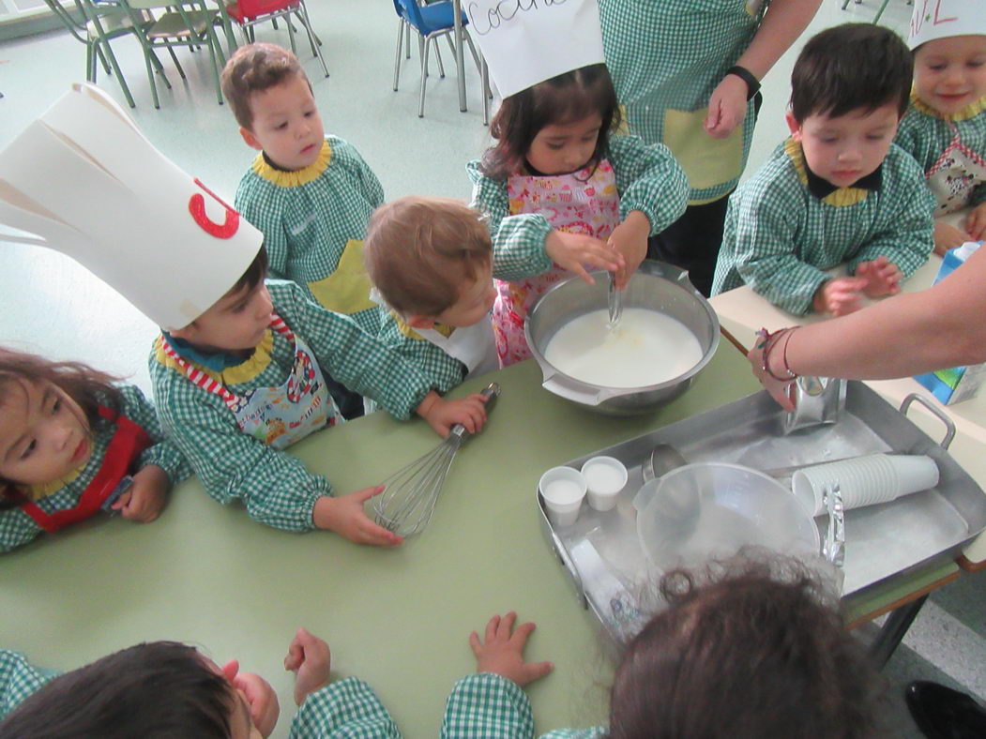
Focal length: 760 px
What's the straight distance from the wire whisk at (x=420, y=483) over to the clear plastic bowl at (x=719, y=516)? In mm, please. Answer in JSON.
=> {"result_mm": 402}
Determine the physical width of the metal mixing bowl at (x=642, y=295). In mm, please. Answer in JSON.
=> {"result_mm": 281}
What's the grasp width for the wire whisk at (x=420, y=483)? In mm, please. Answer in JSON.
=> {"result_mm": 63}
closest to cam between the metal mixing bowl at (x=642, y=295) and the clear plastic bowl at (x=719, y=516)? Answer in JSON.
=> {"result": "clear plastic bowl"}
